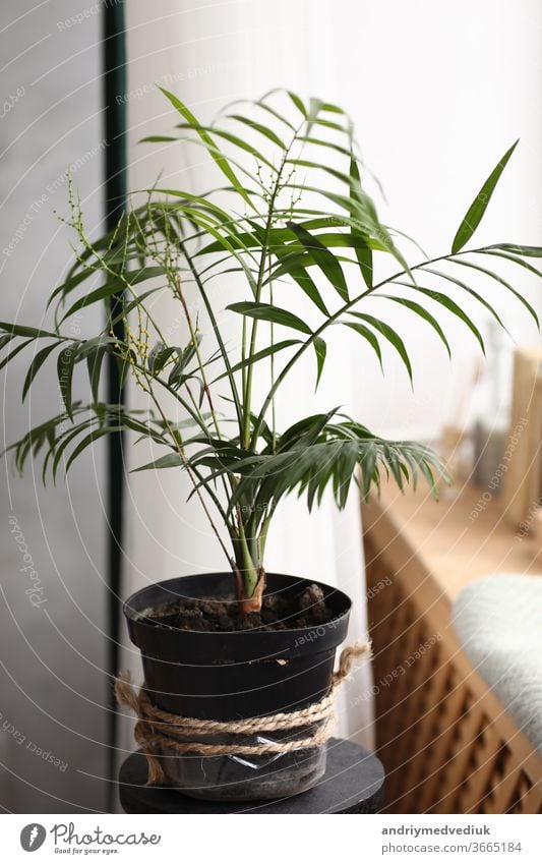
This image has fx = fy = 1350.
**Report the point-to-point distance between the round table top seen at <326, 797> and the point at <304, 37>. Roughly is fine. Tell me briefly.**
Close to 56 cm.

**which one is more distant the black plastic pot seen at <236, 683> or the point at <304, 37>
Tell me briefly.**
The point at <304, 37> is deeper.

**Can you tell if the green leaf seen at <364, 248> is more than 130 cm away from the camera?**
No.

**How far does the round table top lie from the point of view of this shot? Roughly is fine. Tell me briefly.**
89 cm or so.

